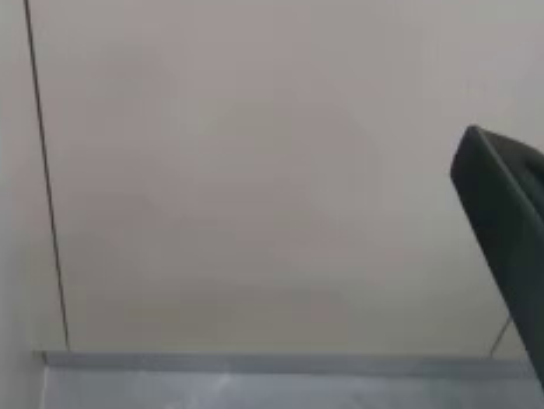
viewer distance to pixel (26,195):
53.1 centimetres
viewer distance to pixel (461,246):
63.7 centimetres
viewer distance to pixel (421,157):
55.2 centimetres
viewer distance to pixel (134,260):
59.3 centimetres
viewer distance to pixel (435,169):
56.3 centimetres
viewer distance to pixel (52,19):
42.7 centimetres
